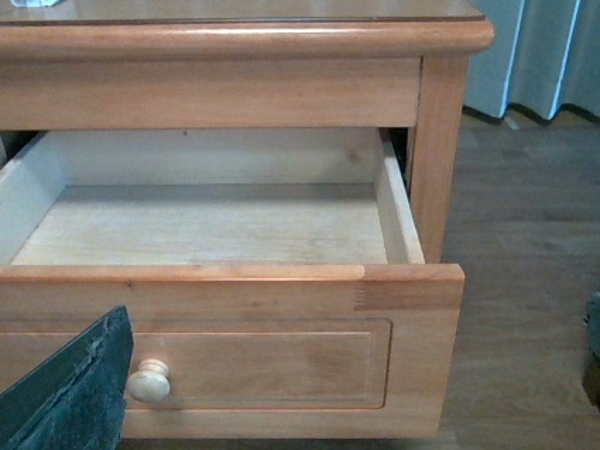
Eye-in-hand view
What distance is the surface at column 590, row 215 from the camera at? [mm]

1051 mm from the camera.

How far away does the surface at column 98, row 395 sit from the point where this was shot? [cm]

8.9 cm.

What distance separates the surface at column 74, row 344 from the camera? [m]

Depth: 0.090 m.

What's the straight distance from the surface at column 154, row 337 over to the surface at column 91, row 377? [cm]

About 26.1 cm.

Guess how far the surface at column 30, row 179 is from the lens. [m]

Somewhere near 0.523 m.

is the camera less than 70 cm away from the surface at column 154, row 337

yes

